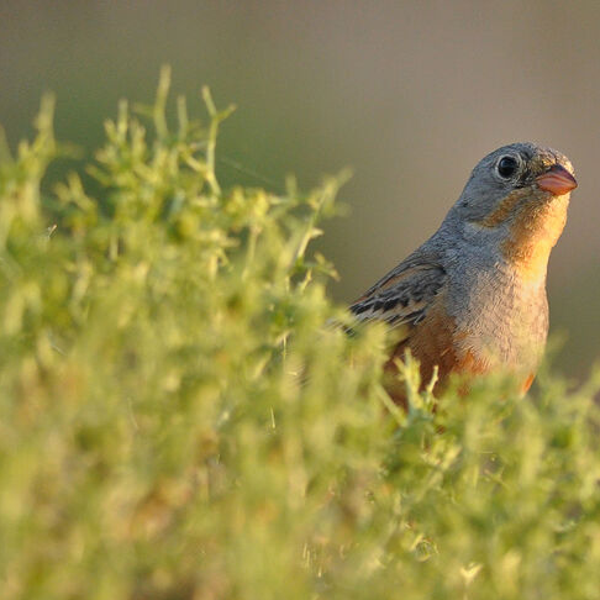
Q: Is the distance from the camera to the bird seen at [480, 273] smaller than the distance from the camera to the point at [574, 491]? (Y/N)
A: N.
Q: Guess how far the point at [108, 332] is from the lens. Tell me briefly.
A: Close to 0.254 m.
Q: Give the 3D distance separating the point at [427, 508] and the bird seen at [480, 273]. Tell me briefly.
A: About 0.214 m, straight-line.
